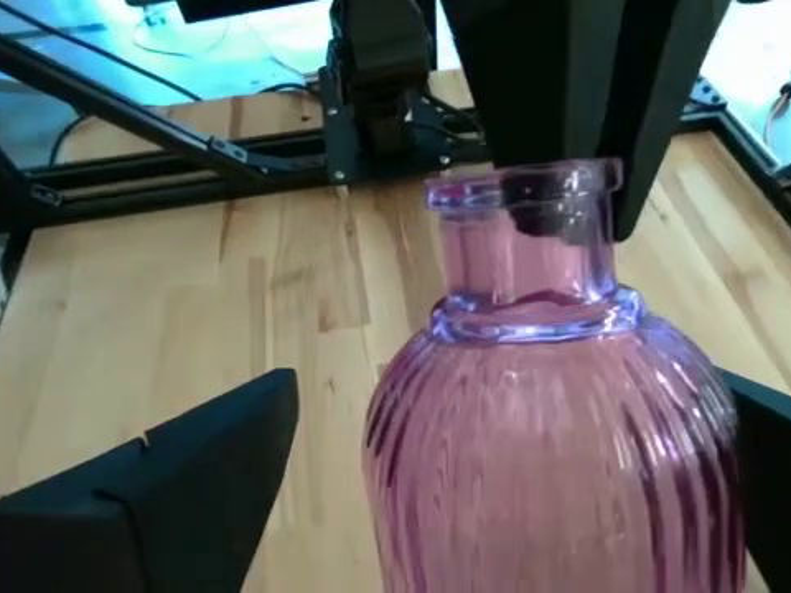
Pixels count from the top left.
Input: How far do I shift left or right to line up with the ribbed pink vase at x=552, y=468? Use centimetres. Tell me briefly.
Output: Looks like 0.5cm right.
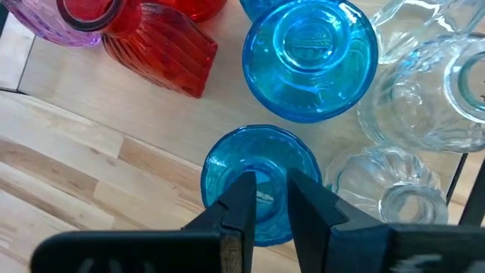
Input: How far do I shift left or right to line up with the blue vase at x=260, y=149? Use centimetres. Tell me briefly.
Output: Looks like 0.5cm left.
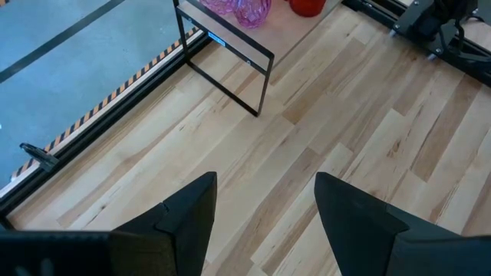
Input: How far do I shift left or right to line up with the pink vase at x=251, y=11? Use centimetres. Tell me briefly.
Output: Looks like 0.5cm left.
